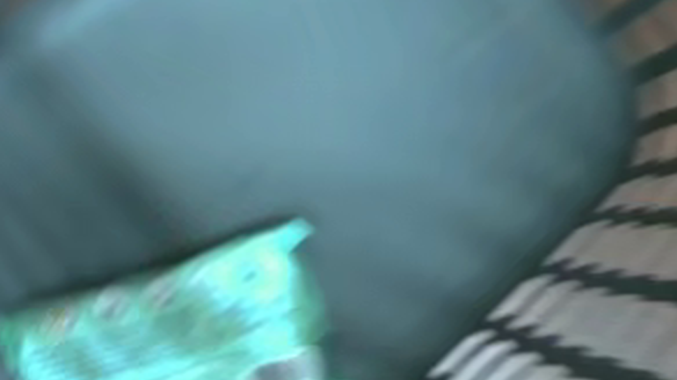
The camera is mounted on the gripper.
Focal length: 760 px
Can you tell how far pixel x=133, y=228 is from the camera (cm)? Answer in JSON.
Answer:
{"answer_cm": 33.8}
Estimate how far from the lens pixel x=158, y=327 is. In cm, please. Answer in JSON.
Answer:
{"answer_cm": 31.2}
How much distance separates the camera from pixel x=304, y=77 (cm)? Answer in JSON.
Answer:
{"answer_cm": 35.1}
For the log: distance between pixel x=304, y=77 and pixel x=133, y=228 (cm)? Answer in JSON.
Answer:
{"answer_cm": 10.0}
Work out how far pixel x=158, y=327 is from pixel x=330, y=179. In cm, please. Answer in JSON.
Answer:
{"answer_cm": 9.6}
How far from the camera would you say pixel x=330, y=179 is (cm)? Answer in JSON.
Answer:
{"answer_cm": 34.7}
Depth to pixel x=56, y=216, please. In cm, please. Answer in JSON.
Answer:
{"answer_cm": 33.6}
